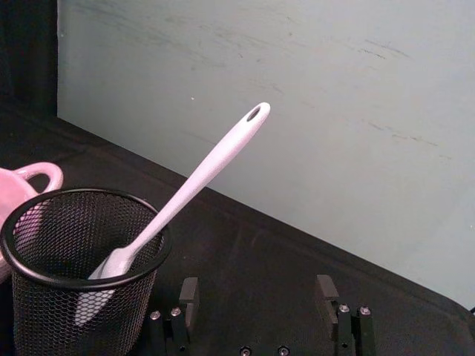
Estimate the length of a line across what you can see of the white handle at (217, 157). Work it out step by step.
Actual span ≈ 12.9 cm
Opposite edges: (131, 251), (268, 104)
Span in pixels = √((268 - 131)² + (251 - 104)²) = 201 px
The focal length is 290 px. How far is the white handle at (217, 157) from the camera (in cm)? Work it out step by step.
Depth = focal length · actual span / span in pixels = 290 · 12.9 / 201 = 18.6 cm
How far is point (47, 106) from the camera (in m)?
0.821
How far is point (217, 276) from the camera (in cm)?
31.3
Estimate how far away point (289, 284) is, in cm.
33.3
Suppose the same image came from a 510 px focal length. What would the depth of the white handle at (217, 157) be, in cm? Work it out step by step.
Depth = focal length · actual span / span in pixels = 510 · 12.9 / 201 = 32.7 cm
